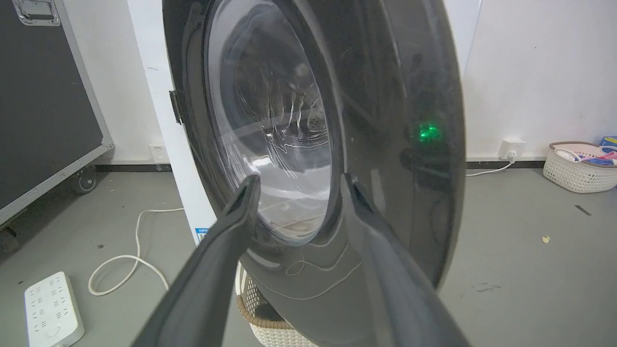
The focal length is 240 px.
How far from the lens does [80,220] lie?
85.6 centimetres

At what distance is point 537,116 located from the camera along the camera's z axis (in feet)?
3.322

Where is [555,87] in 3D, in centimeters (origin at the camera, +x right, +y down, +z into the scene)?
(107.1, -35.1, 94.9)

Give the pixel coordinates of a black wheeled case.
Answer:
[43, 96]

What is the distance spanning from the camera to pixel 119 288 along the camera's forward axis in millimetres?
613

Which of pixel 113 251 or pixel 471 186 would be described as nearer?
pixel 113 251

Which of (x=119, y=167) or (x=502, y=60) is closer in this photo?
(x=502, y=60)

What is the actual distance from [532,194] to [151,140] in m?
1.692

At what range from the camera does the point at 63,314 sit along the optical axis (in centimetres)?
51.9

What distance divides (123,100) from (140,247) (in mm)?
653

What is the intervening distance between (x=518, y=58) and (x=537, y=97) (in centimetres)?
21.8

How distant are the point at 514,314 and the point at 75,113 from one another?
1.573 metres

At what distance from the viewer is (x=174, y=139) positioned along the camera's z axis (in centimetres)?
48.6

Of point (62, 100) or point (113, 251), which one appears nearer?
point (113, 251)

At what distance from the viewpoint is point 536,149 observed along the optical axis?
1090 millimetres

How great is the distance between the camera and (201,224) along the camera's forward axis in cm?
60.4

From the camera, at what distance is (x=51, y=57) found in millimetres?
774

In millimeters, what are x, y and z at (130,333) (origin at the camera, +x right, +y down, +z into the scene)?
(-401, 377, 512)
